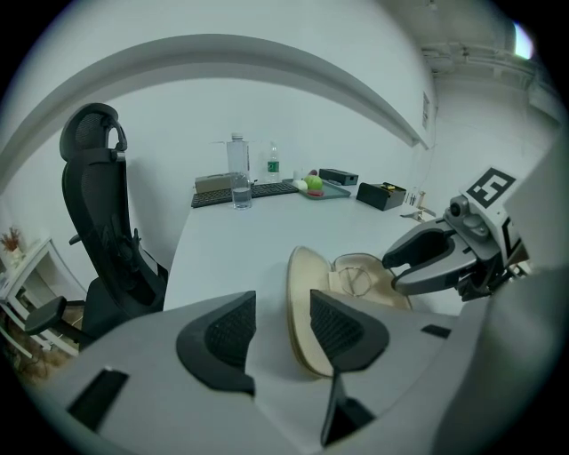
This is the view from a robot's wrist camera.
the spot at pixel (340,191) distance from the spot at pixel (297,113) (cm): 52.4
camera depth of the spot at pixel (399,174) (cm): 147.2
camera range to the spot at pixel (204,139) (cm): 53.5
further back: the spot at pixel (340,191) or the spot at pixel (212,191): spot at pixel (340,191)
the spot at pixel (231,229) z-depth (cm): 32.2
lens-to-spot at pixel (189,234) distance (cm): 29.6
the spot at pixel (297,113) z-depth (cm): 64.8
